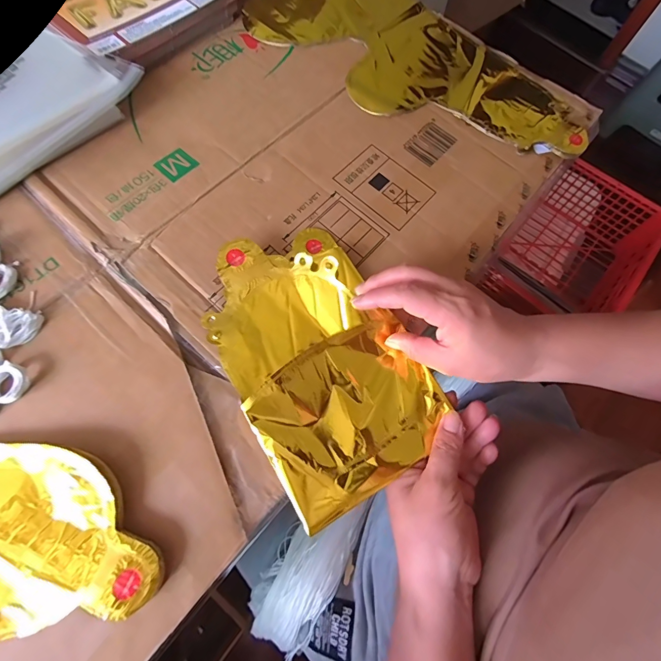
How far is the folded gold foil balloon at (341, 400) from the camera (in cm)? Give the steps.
Opposite edges: (242, 239), (377, 492)
Real span ≈ 23.7 cm
Apparent span = sqrt((377 - 242)^2 + (492 - 239)^2) = 287 px
Focal length ≈ 370 px
Distance from the camera = focal length * real span / apparent span = 370 * 23.7 / 287 = 30.6 cm
